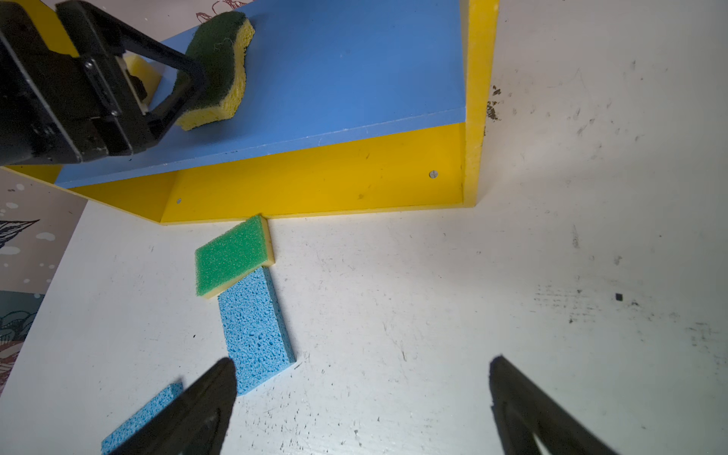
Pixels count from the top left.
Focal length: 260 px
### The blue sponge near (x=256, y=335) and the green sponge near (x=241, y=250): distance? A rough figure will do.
107 mm

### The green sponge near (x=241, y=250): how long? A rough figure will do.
119 mm

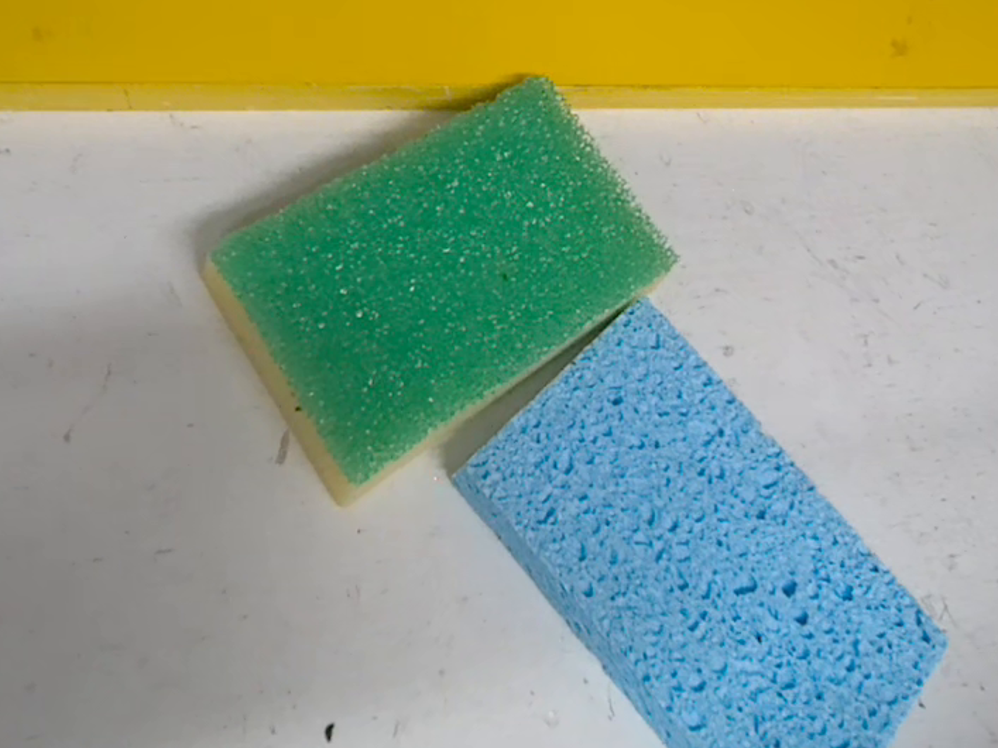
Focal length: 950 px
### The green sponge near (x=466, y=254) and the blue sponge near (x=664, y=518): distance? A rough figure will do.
83 mm

